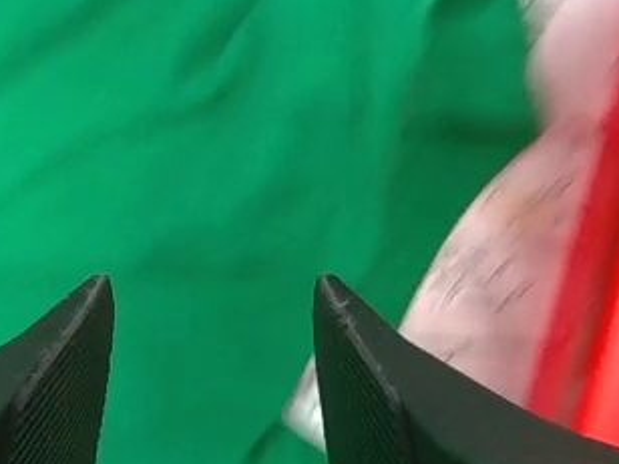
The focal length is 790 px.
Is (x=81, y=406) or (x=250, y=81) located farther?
(x=250, y=81)

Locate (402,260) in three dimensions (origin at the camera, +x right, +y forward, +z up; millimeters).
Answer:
(24, 215, -7)

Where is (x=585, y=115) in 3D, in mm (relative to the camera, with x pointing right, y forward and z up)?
(69, 205, 29)

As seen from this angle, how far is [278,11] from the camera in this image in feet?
0.644

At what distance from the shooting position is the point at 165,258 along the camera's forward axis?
0.215 meters

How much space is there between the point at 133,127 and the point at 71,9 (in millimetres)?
35

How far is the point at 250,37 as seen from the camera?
0.198 metres

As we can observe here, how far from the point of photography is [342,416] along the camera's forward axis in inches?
4.45

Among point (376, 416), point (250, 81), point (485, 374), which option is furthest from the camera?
point (485, 374)

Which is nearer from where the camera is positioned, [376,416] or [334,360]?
[376,416]

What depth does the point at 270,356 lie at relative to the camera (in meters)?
0.222

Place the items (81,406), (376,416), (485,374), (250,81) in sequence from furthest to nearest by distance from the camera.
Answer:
1. (485,374)
2. (250,81)
3. (81,406)
4. (376,416)

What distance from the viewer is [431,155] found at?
20.7 cm

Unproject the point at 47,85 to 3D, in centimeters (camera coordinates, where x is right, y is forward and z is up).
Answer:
(-6.9, 20.2, 3.9)

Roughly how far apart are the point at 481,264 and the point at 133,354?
3.89 inches

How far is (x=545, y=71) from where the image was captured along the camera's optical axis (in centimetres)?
20.2

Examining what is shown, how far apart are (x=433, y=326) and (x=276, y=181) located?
0.193 ft

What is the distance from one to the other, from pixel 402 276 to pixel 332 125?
45mm

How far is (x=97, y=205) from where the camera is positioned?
21.1 centimetres

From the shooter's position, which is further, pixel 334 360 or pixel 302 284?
pixel 302 284

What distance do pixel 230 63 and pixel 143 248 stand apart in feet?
0.183

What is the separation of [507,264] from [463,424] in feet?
0.453

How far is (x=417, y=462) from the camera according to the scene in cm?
7.2
